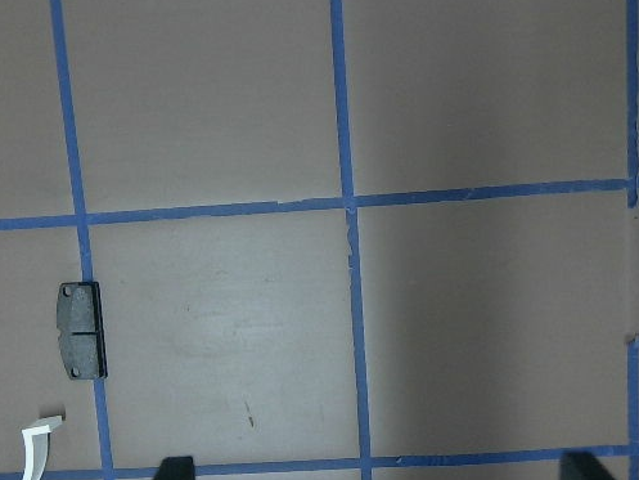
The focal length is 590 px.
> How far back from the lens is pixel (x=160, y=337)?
~54.0 cm
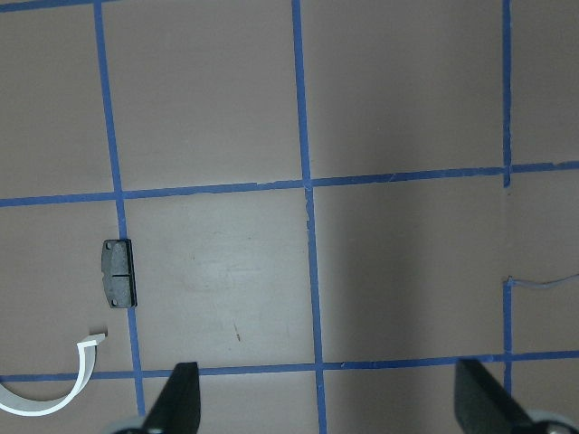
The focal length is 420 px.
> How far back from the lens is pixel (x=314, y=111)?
~50.7 cm
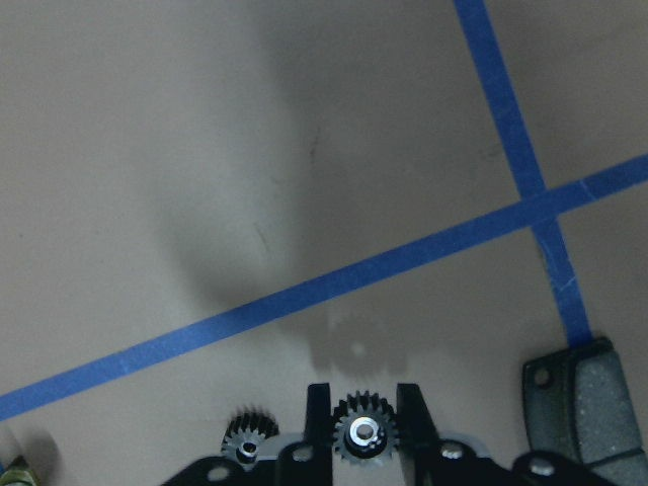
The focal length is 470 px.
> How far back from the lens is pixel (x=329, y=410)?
~13.8 cm
